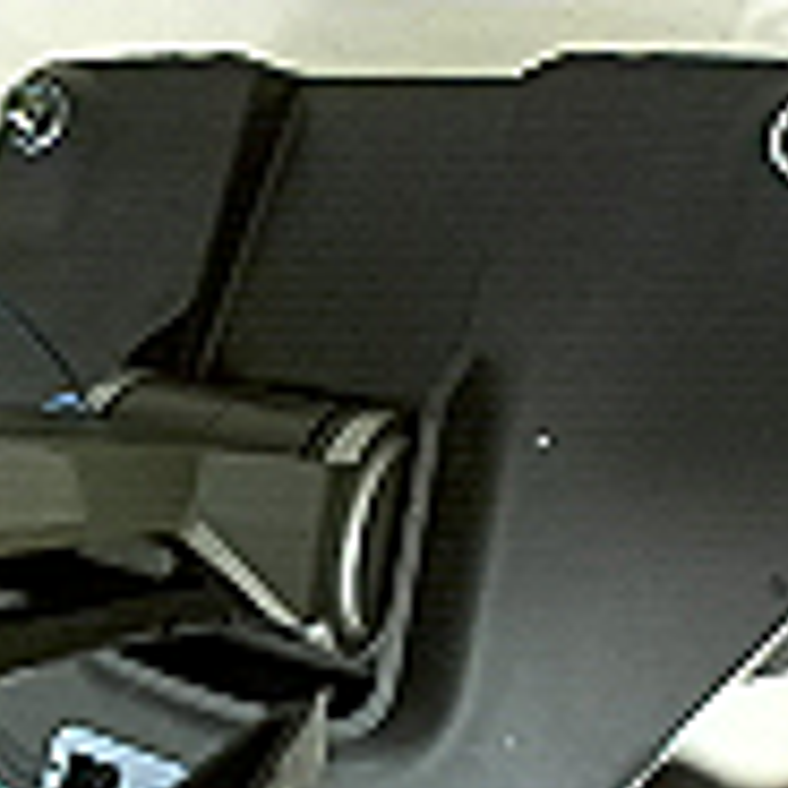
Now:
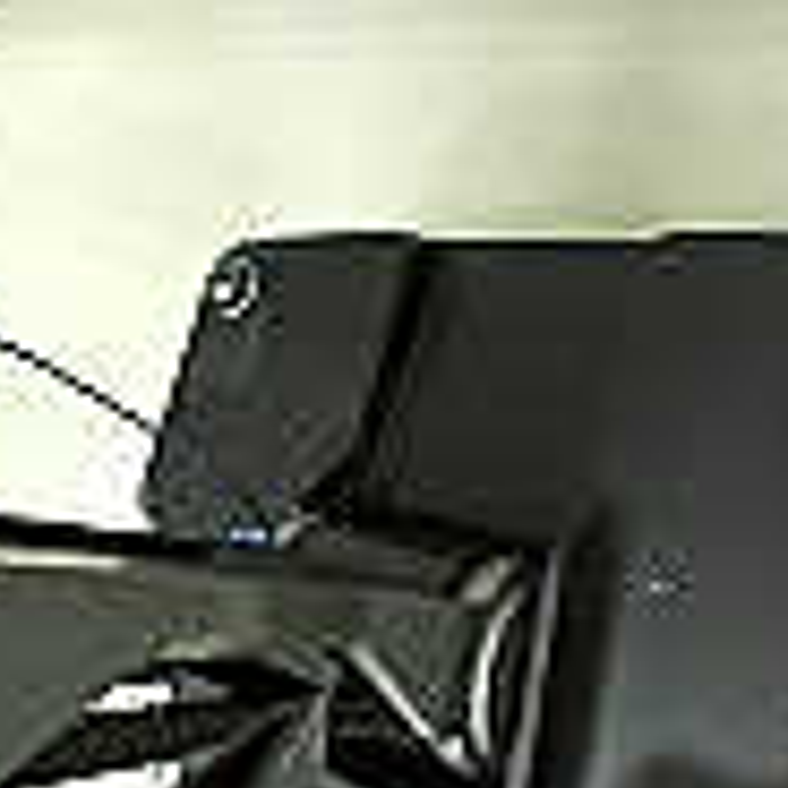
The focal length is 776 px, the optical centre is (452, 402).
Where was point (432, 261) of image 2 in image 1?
[283, 94]
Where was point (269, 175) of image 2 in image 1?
[82, 22]
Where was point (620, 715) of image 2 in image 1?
[505, 580]
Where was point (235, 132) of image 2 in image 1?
out of view
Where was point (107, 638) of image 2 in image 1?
moved
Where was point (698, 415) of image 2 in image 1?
[589, 251]
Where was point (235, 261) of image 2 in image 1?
[40, 83]
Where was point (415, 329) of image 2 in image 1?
[262, 173]
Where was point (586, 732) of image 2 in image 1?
[467, 601]
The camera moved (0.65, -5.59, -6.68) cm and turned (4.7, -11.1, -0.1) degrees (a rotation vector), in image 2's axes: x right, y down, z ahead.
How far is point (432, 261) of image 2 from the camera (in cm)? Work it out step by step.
Match in image 1: (283, 94)
Lens distortion: small
Corrected for the turn = (283, 94) rotated by (-4.7, 11.1, 0.1) degrees = (439, 171)
Shift in y = 171 − 261 = -90 px
Pixels from centre = 171 − 402 = -231 px
Depth = (focal length × move down − pixels from centre × move ahead) / shift = (776 × (-5.59) − (-231) × (-6.68)) / (-90) = (-4337.84 − 1543.08) / (-90) = -5880.92 / (-90) = 65.3 cm
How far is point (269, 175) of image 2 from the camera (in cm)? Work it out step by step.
Match in image 1: (82, 22)
Lens distortion: small
Corrected for the turn = (82, 22) rotated by (-4.7, 11.1, 0.1) degrees = (263, 120)
Shift in y = 120 − 175 = -55 px
Pixels from centre = 120 − 402 = -282 px
Depth = (focal length × move down − pixels from centre × move ahead) / shift = (776 × (-5.59) − (-282) × (-6.68)) / (-55) = (-4337.84 − 1883.76) / (-55) = -6221.6 / (-55) = 113.1 cm
